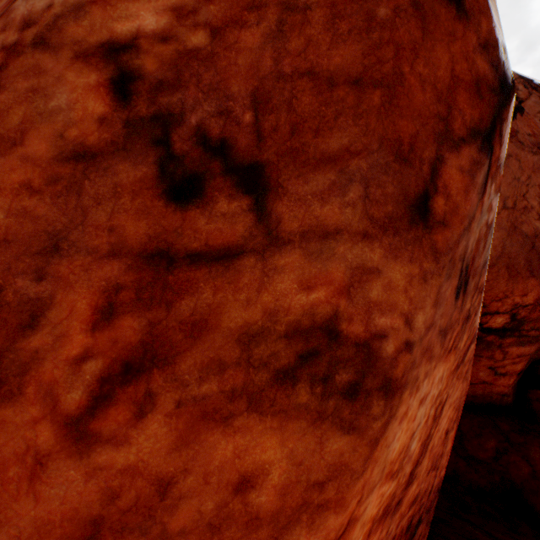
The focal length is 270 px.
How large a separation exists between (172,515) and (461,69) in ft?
10.1

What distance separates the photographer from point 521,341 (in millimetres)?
8164

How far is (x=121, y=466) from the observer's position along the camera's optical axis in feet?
4.46

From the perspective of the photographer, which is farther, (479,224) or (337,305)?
(479,224)

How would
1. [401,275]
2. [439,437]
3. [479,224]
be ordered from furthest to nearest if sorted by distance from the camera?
[439,437]
[479,224]
[401,275]

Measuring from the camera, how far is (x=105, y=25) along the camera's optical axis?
4.66 ft

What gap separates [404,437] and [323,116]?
2521 millimetres

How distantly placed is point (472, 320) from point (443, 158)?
7.36 feet

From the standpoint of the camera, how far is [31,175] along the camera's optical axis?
133 centimetres

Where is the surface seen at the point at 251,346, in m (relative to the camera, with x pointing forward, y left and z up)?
(1.40, 0.09, -0.40)

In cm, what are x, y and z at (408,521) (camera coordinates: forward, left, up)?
(341, -175, -317)

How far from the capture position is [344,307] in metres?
1.49

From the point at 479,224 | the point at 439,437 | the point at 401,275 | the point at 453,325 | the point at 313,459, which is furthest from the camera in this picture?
the point at 439,437

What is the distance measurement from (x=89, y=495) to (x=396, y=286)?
78.8 inches

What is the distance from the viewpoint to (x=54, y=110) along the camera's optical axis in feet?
4.43

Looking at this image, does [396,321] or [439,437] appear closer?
[396,321]

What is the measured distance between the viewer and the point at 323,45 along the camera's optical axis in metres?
1.43

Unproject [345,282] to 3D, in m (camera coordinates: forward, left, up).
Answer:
(1.48, -0.41, -0.07)

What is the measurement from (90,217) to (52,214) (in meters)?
0.18

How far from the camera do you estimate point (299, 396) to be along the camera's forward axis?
4.66 feet

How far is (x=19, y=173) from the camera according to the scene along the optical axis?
133cm

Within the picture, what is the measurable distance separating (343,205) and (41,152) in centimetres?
154

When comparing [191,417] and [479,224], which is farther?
[479,224]
